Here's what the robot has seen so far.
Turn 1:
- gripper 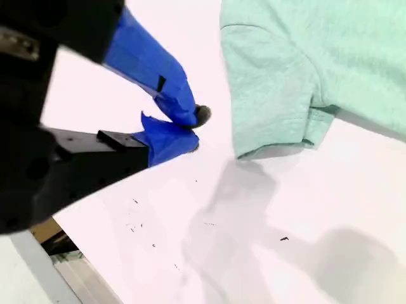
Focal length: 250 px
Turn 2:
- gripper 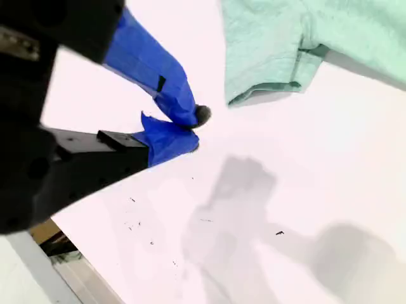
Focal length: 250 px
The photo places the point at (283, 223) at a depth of 5.8 inches.
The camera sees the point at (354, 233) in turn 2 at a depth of 5.1 inches.
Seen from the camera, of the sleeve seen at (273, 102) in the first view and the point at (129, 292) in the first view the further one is the point at (129, 292) in the first view.
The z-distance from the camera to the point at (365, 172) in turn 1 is 4.9 inches.
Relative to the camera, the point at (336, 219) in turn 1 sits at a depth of 5.2 inches.
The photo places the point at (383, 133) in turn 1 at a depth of 4.7 inches.
